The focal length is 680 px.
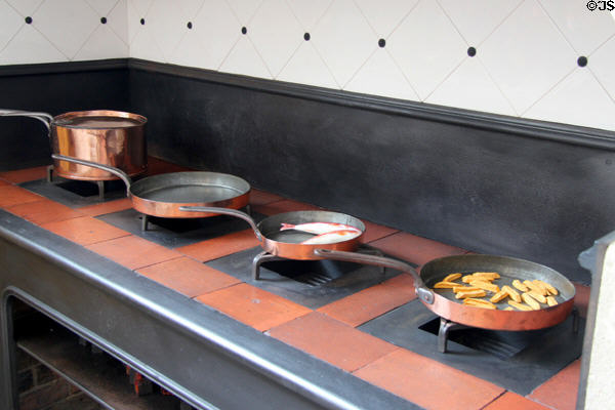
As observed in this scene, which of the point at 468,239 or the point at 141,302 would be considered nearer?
the point at 141,302

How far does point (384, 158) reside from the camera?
1.89 meters

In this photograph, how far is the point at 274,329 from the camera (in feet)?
4.37

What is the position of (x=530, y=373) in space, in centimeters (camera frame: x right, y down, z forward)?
(39, 30, 121)

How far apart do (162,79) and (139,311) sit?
127cm

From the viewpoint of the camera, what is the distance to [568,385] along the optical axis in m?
1.17

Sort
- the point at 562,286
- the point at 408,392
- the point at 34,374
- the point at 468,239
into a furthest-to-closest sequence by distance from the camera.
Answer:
the point at 34,374 → the point at 468,239 → the point at 562,286 → the point at 408,392

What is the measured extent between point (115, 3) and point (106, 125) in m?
0.65

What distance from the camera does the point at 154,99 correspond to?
259cm

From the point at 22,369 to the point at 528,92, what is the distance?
1.74 meters

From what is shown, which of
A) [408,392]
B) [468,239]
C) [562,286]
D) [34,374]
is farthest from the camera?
[34,374]

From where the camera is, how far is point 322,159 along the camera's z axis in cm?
206

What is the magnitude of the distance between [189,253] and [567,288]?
89 cm

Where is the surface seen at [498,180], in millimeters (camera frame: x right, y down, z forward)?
(466, -59, 1669)

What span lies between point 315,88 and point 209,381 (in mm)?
985

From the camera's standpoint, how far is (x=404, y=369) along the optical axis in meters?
1.20

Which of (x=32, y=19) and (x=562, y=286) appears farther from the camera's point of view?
(x=32, y=19)

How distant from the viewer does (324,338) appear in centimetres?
131

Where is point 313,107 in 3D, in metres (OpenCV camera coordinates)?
(0.02, -0.29, 2.04)

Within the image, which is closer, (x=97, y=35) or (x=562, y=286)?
(x=562, y=286)

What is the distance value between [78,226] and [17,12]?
2.99 ft

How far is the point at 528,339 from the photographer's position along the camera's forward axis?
4.46ft

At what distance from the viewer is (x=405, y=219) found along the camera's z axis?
189cm
